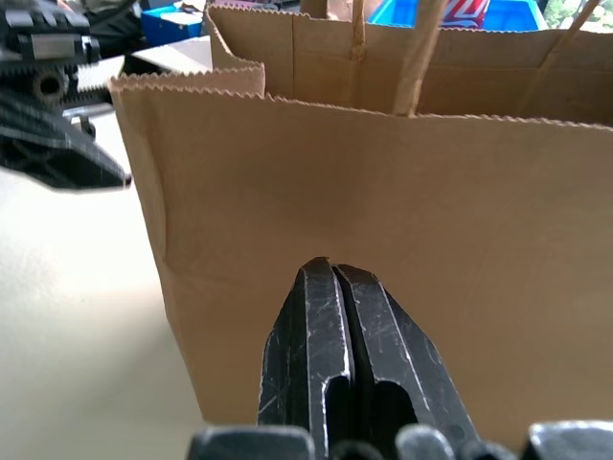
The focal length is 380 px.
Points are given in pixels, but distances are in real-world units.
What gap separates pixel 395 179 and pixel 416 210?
0.036 ft

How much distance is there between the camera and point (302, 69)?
20.9 centimetres

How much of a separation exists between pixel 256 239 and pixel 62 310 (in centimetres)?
18.8

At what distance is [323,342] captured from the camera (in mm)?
62

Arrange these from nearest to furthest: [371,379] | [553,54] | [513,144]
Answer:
[371,379], [513,144], [553,54]

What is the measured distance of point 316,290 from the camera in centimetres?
7.3

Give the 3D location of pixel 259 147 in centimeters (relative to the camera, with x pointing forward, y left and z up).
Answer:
(10.1, 1.1, 2.2)

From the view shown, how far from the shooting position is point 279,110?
8.9cm

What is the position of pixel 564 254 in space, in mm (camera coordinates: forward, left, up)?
(107, -74, -7)

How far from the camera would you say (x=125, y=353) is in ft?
0.68

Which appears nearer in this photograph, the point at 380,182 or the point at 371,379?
the point at 371,379

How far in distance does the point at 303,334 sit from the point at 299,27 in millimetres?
177

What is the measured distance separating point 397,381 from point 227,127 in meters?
0.07

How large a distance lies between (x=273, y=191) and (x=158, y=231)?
38mm

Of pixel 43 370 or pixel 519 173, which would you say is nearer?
pixel 519 173

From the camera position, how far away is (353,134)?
0.298ft

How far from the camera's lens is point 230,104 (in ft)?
0.30

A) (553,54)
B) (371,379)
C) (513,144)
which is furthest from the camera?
(553,54)

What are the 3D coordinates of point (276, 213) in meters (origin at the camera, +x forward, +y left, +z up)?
(0.107, 0.007, 0.004)

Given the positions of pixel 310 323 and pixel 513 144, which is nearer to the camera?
pixel 310 323

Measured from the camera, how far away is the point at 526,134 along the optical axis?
0.09 m

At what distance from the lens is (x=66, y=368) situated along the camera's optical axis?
20.3cm

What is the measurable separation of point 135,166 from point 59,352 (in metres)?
0.16
